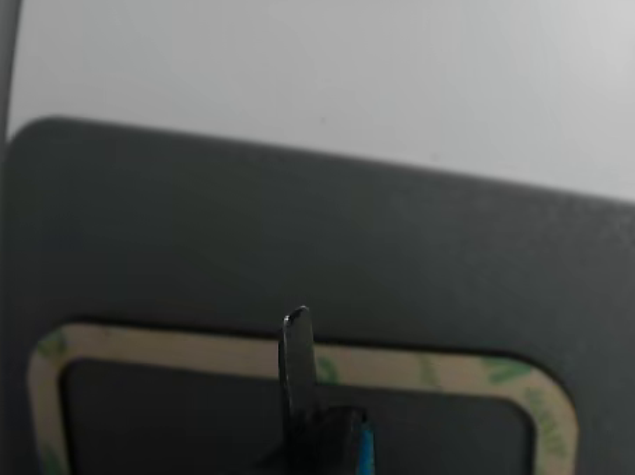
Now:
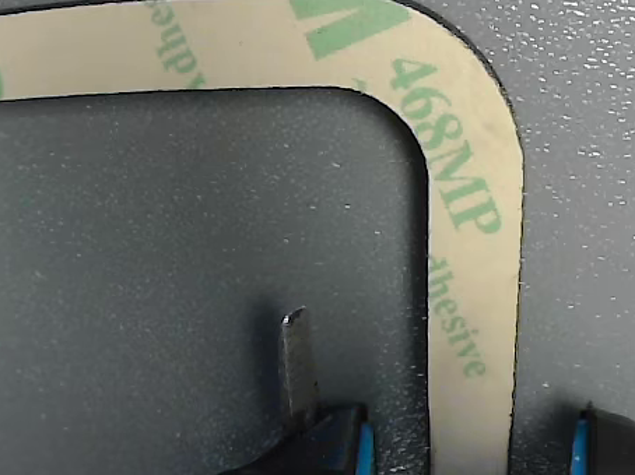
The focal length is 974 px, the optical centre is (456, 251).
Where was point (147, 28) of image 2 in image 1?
[414, 367]
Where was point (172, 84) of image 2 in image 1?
[424, 391]
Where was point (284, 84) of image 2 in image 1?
[474, 396]
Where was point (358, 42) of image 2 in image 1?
[507, 381]
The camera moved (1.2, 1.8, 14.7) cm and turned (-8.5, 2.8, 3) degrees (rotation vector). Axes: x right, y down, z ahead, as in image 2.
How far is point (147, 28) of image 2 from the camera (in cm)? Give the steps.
Same point in image 1: (414, 367)
Lens distortion: too large to triangulate
Depth by eye: about 9.9 cm
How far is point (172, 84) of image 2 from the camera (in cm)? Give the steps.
Same point in image 1: (424, 391)
Lens distortion: too large to triangulate
Depth by eye: about 10.2 cm
